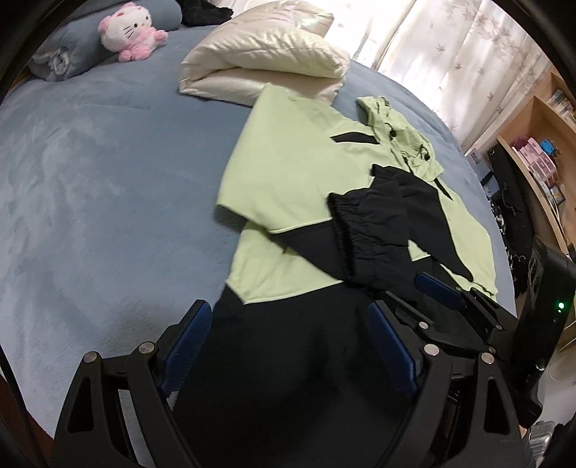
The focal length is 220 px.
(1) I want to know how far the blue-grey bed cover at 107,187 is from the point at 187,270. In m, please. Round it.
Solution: It's about 0.14 meters.
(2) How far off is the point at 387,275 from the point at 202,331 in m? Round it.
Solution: approx 0.17 meters
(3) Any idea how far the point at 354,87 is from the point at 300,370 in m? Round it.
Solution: That's roughly 0.74 meters.
